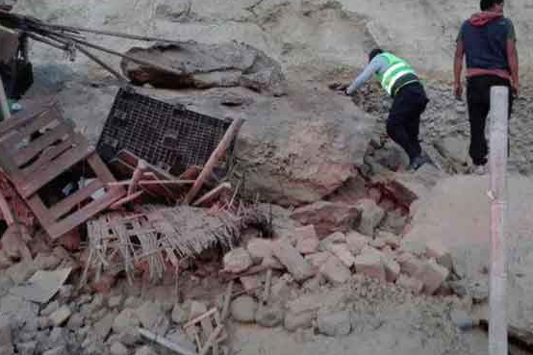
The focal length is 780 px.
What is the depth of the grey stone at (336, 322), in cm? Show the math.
Edges: (315, 323), (351, 323)
Physical span ≈ 23.0 cm
Apparent span = 351 - 315 = 36 px
Distance = focal length * physical span / apparent span = 780 * 23.0 / 36 = 498.3 cm
